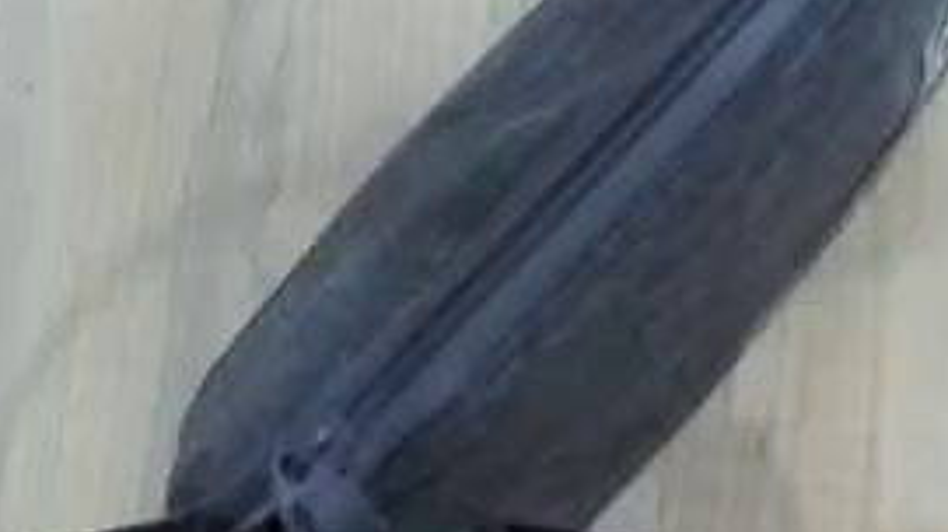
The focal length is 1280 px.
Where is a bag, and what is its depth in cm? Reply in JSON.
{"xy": [585, 225], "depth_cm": 19.7}
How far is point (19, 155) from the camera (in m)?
0.310
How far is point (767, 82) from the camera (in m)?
0.203
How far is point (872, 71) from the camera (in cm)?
22.7
